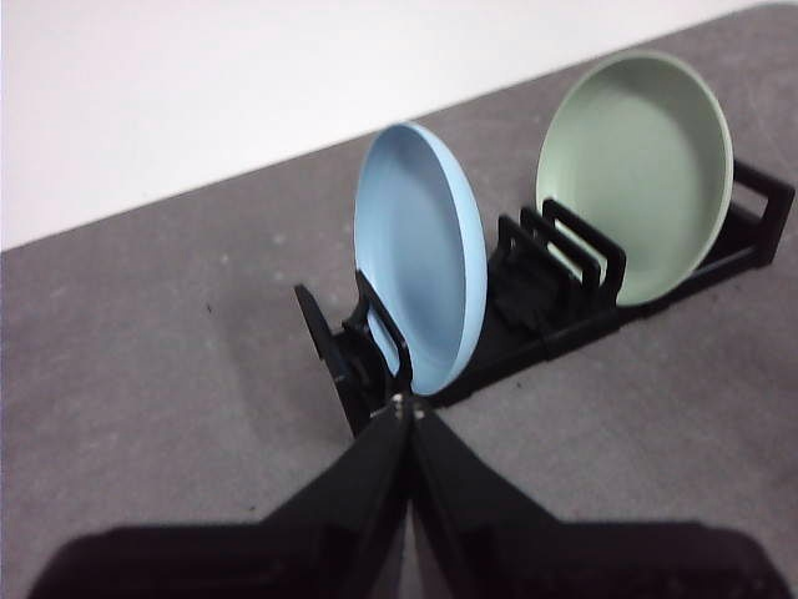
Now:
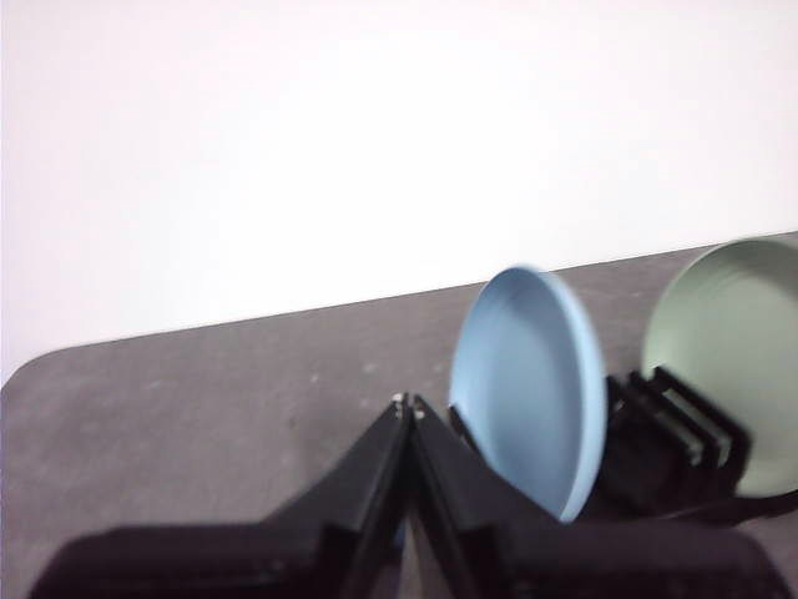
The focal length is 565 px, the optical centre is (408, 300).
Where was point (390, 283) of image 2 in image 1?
[288, 143]
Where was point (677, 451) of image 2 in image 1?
[562, 276]
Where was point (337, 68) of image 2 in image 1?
out of view
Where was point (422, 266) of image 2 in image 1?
[318, 119]
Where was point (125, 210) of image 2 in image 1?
out of view
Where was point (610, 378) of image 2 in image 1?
[503, 219]
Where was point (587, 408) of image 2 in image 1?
[468, 264]
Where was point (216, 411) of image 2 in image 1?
[130, 308]
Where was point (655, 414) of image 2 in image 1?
[544, 246]
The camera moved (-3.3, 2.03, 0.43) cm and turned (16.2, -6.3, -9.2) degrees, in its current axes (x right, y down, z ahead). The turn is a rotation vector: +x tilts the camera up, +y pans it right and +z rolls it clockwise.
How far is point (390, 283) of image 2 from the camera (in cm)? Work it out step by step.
Same point in image 1: (288, 143)
Lens distortion: small
Corrected for the turn = (288, 143) rotated by (-16.2, 6.3, 9.2) degrees = (368, 296)
Shift in x = 368 − 390 = -22 px
Pixels from centre = 368 − 408 = -40 px
Depth = (focal length × move right − pixels from centre × move ahead) ÷ shift = (565 × (-3.3) − (-40) × 0.43) ÷ (-22) = (-1864.5 − (-17.2)) ÷ (-22) = -1847.3 ÷ (-22) = 84.0 cm
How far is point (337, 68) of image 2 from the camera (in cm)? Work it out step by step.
Same point in image 1: out of view, so can't triangulate
Depth ≈ 71.4 cm
